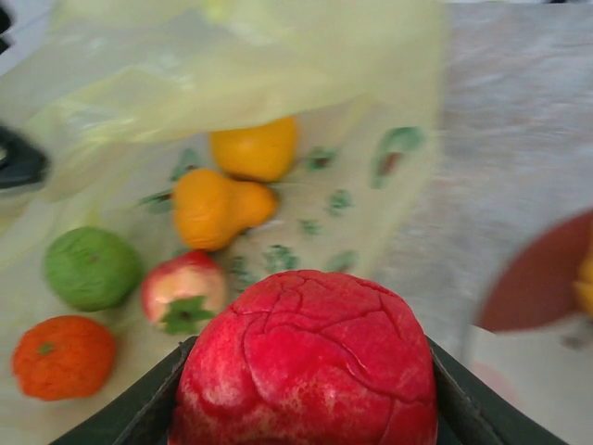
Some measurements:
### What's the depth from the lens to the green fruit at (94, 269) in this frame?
0.268 m

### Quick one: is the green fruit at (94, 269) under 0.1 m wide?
yes

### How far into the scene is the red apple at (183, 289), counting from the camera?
0.243 m

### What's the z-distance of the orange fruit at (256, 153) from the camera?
0.293 m

